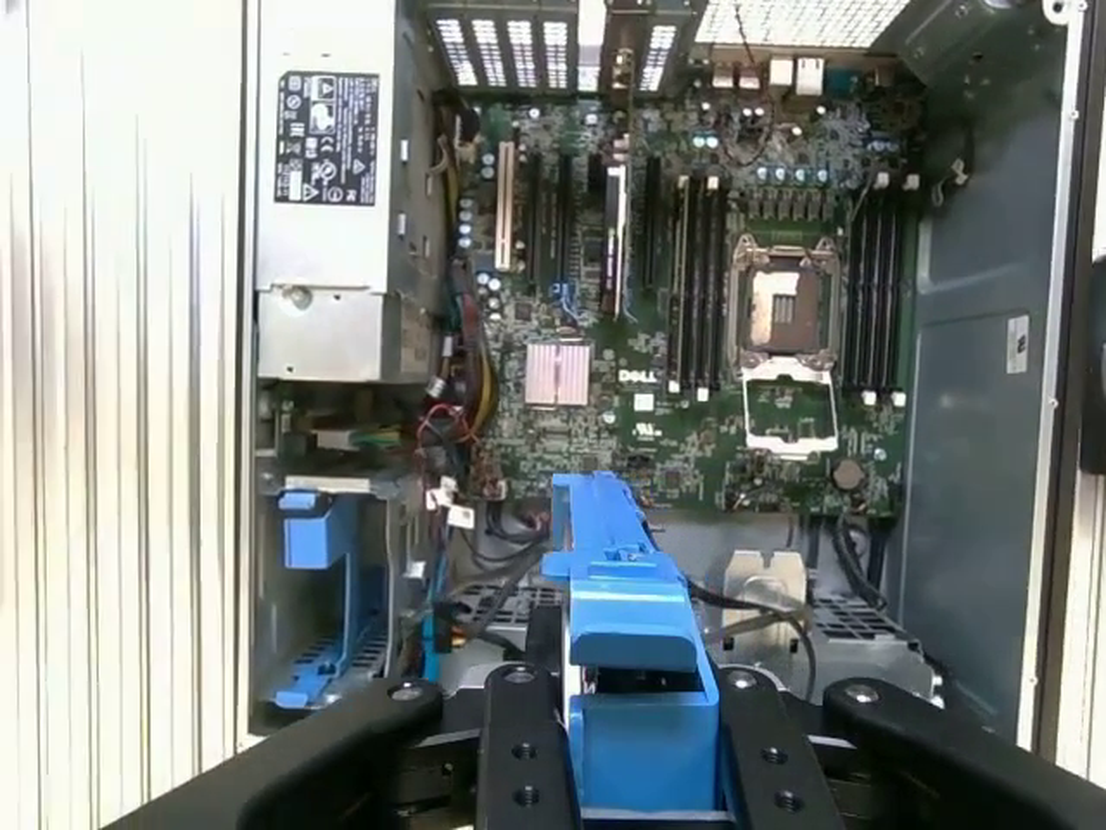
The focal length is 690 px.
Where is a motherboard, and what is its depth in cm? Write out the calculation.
Pixel: (688, 263)
Edges: (676, 507), (691, 91)
Apparent size = √((691 - 676)² + (507 - 91)²) = 416 px
Real size ≈ 29.4 cm
Depth = focal length × real size / apparent size = 690 × 29.4 / 416 = 48.8 cm
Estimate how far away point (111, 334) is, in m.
0.524
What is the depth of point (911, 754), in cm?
9.9
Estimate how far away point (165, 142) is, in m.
0.506
